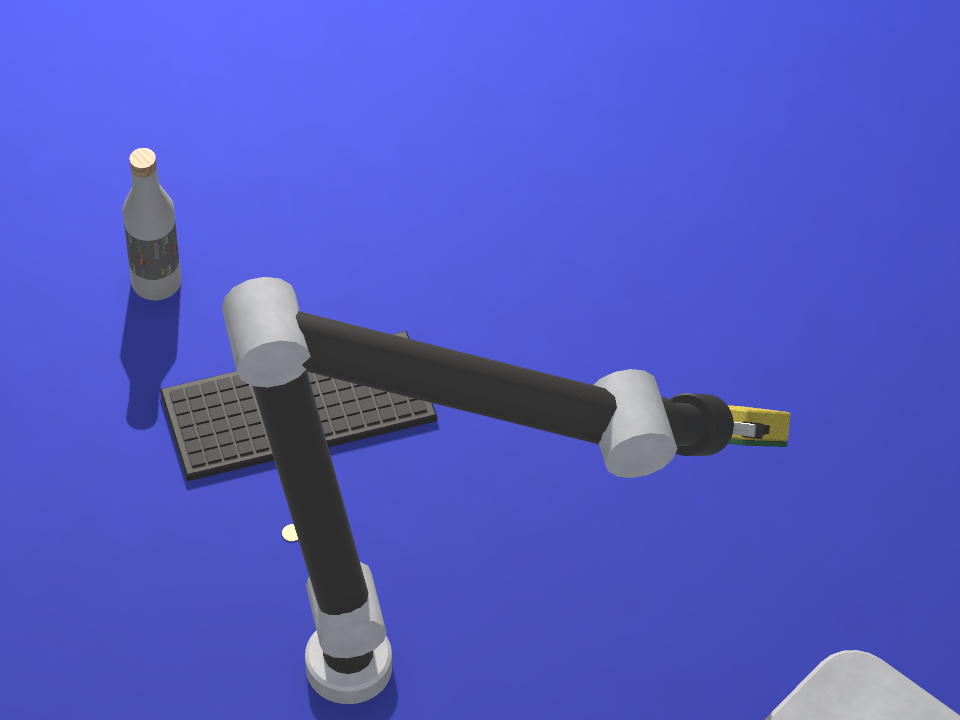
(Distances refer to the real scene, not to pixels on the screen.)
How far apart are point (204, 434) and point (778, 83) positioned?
0.886m

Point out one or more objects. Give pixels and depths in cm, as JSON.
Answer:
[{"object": "bottle", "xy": [150, 231], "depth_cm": 434.2}]

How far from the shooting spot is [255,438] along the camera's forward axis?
4.311 m

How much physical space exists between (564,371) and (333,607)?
538 millimetres

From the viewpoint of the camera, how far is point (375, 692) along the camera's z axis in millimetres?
4110

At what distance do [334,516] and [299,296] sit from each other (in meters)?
0.648

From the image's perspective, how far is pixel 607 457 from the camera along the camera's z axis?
363.0 centimetres

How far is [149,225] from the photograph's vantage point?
14.222 ft

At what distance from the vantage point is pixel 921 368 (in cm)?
439.0

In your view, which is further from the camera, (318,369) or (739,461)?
(739,461)

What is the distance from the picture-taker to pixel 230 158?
4.579 m

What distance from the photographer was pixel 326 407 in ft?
14.231

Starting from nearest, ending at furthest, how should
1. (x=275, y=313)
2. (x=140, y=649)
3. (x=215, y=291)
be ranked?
(x=275, y=313) → (x=140, y=649) → (x=215, y=291)

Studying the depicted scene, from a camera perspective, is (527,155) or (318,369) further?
(527,155)

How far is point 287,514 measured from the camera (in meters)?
4.265

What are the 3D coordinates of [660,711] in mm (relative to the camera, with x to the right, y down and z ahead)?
(200, 389, 4109)

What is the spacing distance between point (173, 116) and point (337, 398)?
494 millimetres

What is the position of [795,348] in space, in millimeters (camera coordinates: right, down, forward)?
(374, -14, 4407)
